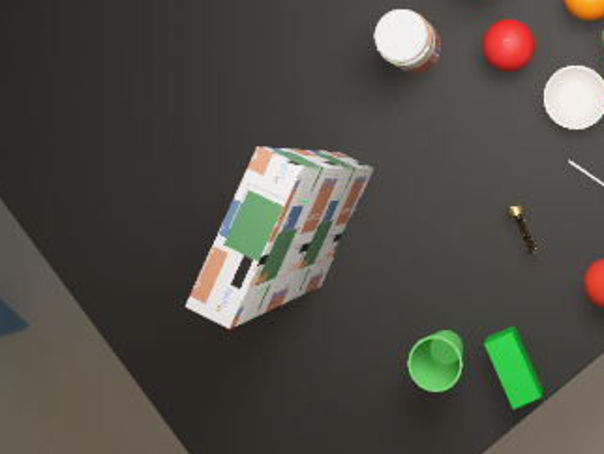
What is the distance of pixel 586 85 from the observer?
3.562 feet

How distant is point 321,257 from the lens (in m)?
1.148

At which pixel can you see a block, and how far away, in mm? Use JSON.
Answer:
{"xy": [513, 368], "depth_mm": 1102}

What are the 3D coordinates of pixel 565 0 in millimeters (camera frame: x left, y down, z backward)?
(-345, -297, -1048)

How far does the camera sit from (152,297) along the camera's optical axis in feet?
4.273

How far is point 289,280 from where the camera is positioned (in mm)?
1050

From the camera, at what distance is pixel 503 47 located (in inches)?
41.69

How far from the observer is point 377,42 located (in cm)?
106.4

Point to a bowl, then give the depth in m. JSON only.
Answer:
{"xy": [576, 96], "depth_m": 1.091}

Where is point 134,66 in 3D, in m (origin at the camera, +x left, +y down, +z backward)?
(0.243, -0.240, -1.291)

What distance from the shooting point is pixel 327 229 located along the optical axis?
110.5cm

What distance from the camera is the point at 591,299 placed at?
3.498ft
